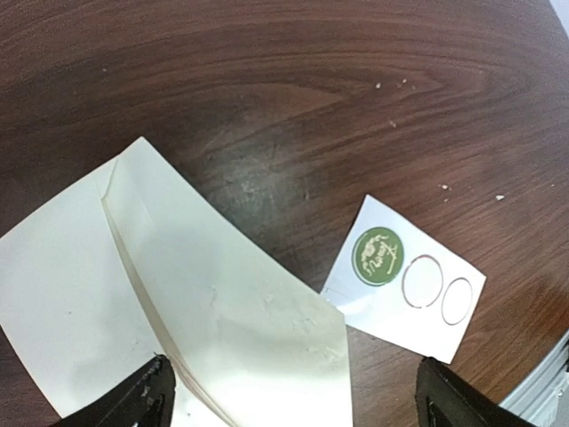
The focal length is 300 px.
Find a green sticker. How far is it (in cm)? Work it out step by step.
Pixel: (378, 249)
Opposite edges: (377, 227), (377, 286)
Span in the image = 286 - 227 = 59 px
Real span ≈ 3.2 cm
Depth = focal length * real span / span in the image = 300 * 3.2 / 59 = 16.3 cm
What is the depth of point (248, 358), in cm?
13.5
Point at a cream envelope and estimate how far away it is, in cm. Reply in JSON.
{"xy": [125, 270], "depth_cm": 12.6}
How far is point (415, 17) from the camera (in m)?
0.18
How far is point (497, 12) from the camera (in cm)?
21.1
